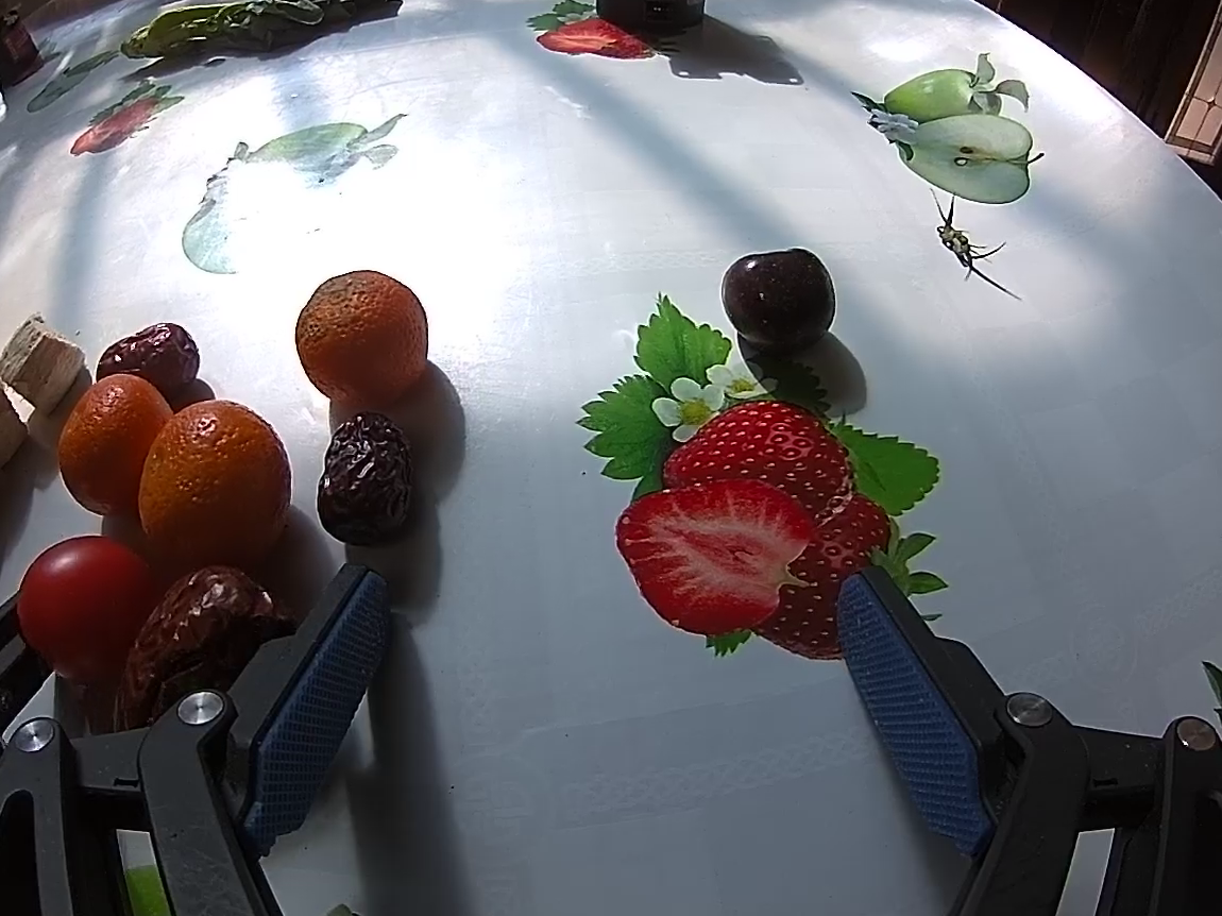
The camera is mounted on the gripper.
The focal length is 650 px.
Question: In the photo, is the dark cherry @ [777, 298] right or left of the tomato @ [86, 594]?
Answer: right

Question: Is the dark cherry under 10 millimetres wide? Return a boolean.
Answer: False

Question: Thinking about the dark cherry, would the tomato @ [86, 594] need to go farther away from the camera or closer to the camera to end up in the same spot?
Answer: farther

